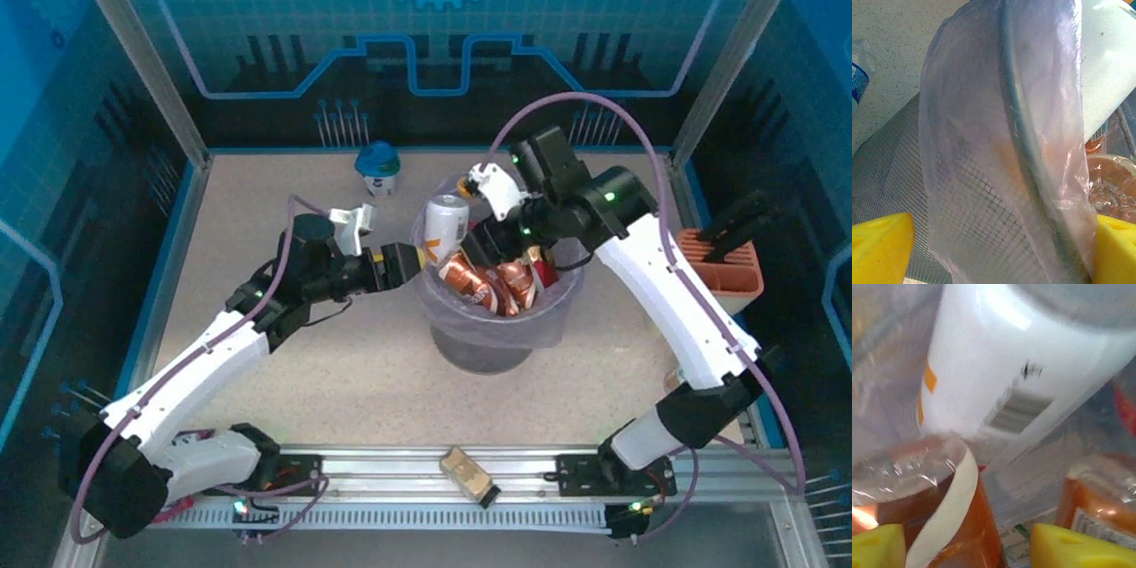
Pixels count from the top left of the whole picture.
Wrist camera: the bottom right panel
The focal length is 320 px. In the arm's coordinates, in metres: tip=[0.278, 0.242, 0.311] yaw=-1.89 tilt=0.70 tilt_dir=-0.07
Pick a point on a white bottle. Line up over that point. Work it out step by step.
White bottle: at (1027, 360)
Going straight down, the gripper lands at: (976, 533)
Offset right in the picture ≈ 0.021 m
Offset up in the picture ≈ 0.049 m
Picture right, in the arm's axes = (cos(yaw), sin(yaw)) = (cos(-1.89), sin(-1.89)) = (-0.314, -0.949)
Picture up, in the arm's axes = (-sin(yaw), cos(yaw)) = (0.949, -0.314)
Move = offset right * picture right + offset up * picture up = 0.021 * (-0.314, -0.949) + 0.049 * (0.949, -0.314) = (0.040, -0.035) m
Goal = tip + move = (0.278, 0.242) + (0.040, -0.035) = (0.318, 0.207) m
Length of the move = sqrt(0.040^2 + (-0.035)^2) = 0.053 m
Lined up before moving (within 0.02 m)? 0.053 >= 0.02, so no
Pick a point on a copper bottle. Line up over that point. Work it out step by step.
Copper bottle: at (945, 549)
Going straight down, the gripper lands at: (976, 533)
Offset right in the picture ≈ -0.009 m
Offset up in the picture ≈ -0.005 m
Picture right, in the arm's axes = (cos(yaw), sin(yaw)) = (cos(-1.89), sin(-1.89)) = (-0.314, -0.949)
Picture up, in the arm's axes = (-sin(yaw), cos(yaw)) = (0.949, -0.314)
Move = offset right * picture right + offset up * picture up = -0.009 * (-0.314, -0.949) + (-0.005) * (0.949, -0.314) = (-0.002, 0.010) m
Goal = tip + move = (0.278, 0.242) + (-0.002, 0.010) = (0.276, 0.252) m
Length of the move = sqrt((-0.002)^2 + 0.010^2) = 0.010 m
Lined up before moving (within 0.02 m)? 0.010 < 0.02, so yes
